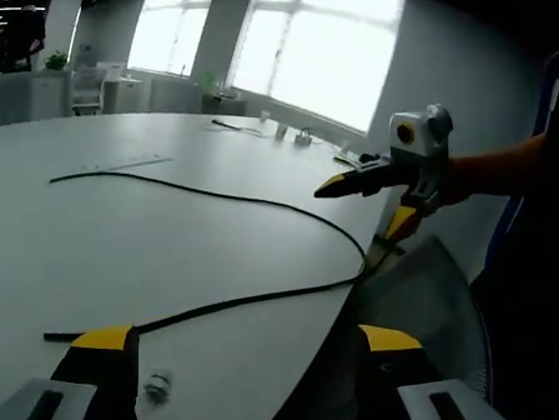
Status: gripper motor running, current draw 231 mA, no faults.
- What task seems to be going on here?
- Handling a long black cable
- In this picture, how far from the camera is point [104, 156]? In cm, please.
- The camera is 58.5 centimetres from point [104, 156].
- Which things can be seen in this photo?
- There is a large white table, a long black cable, yellow-tipped grippers, a person's arm, bright windows, a chair and a plant.
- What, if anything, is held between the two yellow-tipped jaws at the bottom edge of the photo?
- Nothing is gripped between those jaws, which are open.
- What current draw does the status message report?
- 231 mA
- I need to know if the spot at [156, 384] is closer than 7.7 centimetres to the camera. Write 1 for yes and 0 for no.
- 0
- Say whether point [134, 88] is located less than 500 centimetres from the camera that shot this. Write 1 for yes and 0 for no.
- 1
- Please tell me the depth of point [251, 19] as seen from the camera. In cm, please.
- 269.1 centimetres or so.
